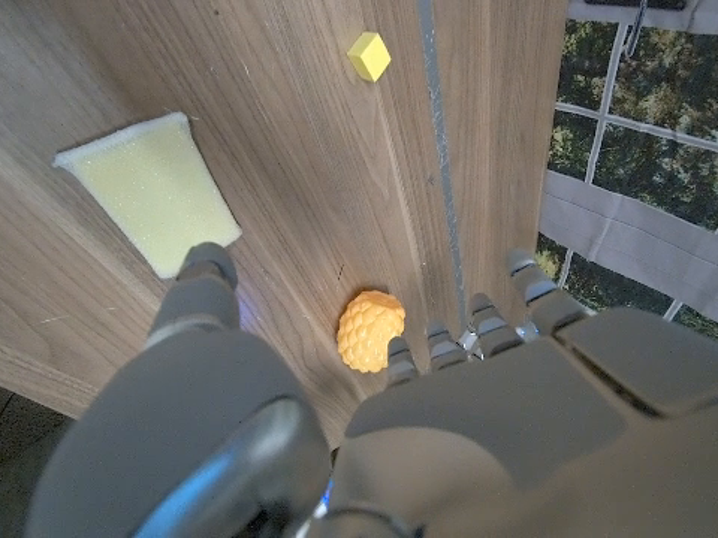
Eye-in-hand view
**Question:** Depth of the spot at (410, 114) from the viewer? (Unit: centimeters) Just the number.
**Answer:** 38.2

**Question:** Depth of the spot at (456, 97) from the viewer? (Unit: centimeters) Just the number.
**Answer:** 40.9

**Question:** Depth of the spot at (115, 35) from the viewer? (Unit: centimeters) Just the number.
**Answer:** 23.3

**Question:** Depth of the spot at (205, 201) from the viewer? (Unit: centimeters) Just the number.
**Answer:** 28.7

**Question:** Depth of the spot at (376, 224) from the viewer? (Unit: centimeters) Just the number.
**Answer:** 42.8

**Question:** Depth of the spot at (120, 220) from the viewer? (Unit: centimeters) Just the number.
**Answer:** 26.5

